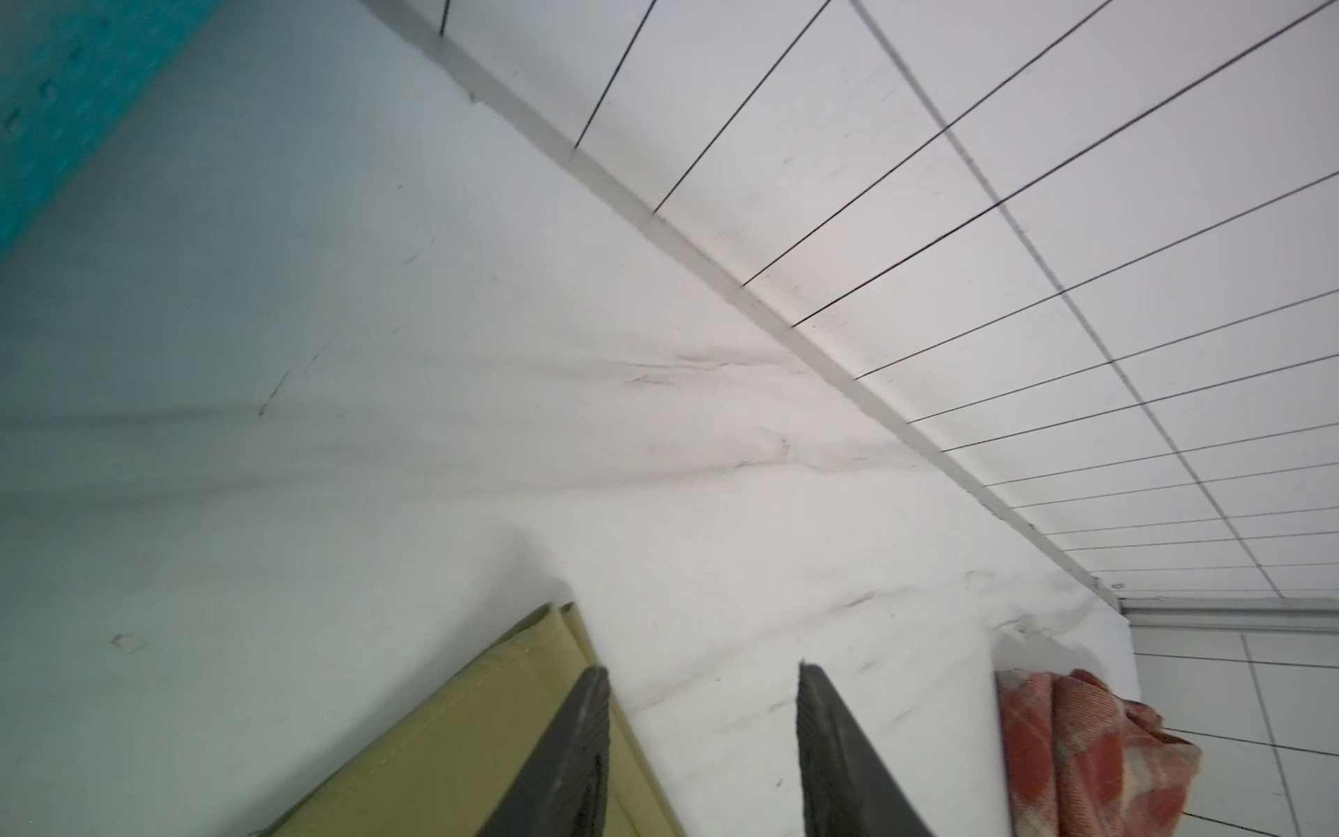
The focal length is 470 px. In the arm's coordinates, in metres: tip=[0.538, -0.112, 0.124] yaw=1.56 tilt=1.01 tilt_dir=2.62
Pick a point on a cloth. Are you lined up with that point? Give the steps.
Cloth: at (1099, 771)
Spot straight below the gripper: (516, 651)
Error right in the picture ≈ 0.415 m
Error up in the picture ≈ -0.092 m
Picture right, in the arm's axes = (cos(yaw), sin(yaw)) = (cos(1.56), sin(1.56)) = (0.011, 1.000)
Picture up, in the arm's axes = (-sin(yaw), cos(yaw)) = (-1.000, 0.011)
Move = error right × picture right + error up × picture up = 0.415 × (0.011, 1.000) + (-0.092) × (-1.000, 0.011) = (0.097, 0.414) m
Goal = tip + move = (0.538, -0.112) + (0.097, 0.414) = (0.635, 0.302) m
Distance to move = √(0.097² + 0.414²) = 0.425 m
Lined up (within 0.02 m)? 0.425 ≥ 0.02, so no
